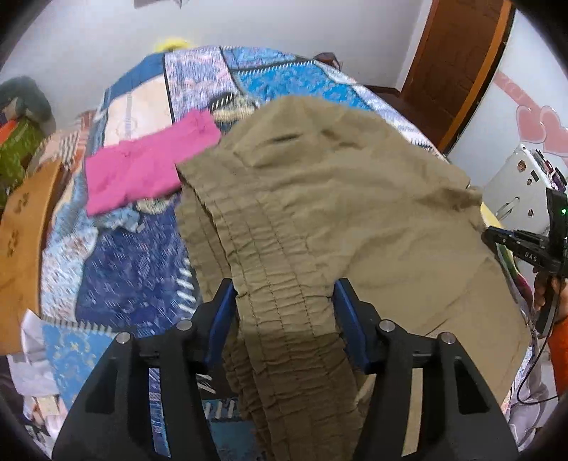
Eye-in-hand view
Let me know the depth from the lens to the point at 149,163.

The range from the camera to the point at 149,163 is 11.7 inches.

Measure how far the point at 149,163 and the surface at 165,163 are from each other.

The distance of the point at 149,163 from the surface at 165,163 is about 1.3 inches.

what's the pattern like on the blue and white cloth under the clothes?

patchwork of mixed prints

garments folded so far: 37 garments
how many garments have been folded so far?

37 garments have been folded so far.

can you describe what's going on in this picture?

a dark gripper is at a crumpled tan garment lying on a patchwork cover, with another gripper holding the garment on the right side.

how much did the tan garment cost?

i can't tell the price from the photo.

